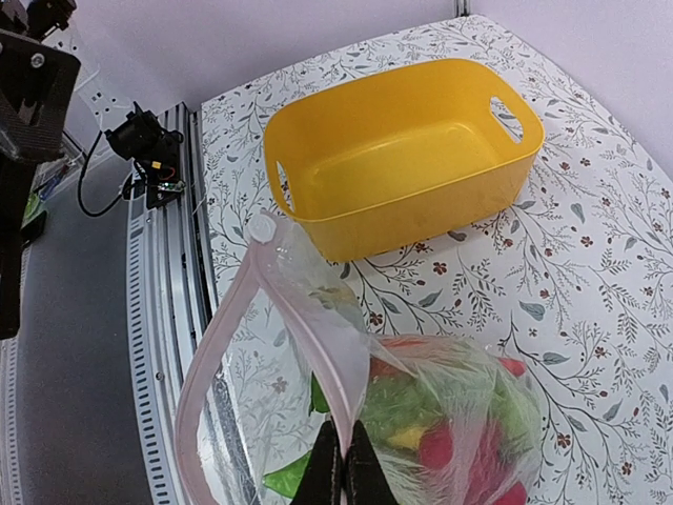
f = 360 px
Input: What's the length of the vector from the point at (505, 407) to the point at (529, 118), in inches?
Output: 12.5 inches.
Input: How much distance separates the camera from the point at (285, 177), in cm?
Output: 47.9 centimetres.
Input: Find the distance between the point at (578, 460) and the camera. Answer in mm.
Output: 266 millimetres.
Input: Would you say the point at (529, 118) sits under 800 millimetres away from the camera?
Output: Yes.
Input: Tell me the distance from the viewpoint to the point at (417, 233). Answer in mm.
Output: 397 millimetres.
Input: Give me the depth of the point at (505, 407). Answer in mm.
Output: 286 millimetres.
